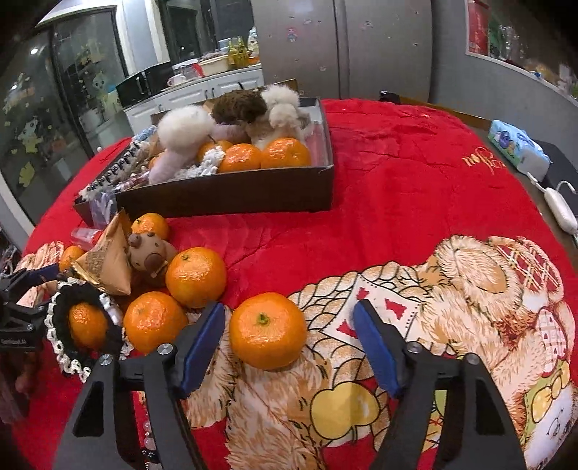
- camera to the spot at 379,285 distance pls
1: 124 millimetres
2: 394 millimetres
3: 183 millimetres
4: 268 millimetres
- 1
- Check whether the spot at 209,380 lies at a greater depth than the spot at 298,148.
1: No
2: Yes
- 1
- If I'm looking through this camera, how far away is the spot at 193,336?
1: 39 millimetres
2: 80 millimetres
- 2
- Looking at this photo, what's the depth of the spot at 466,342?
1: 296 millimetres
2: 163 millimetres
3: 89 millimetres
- 3
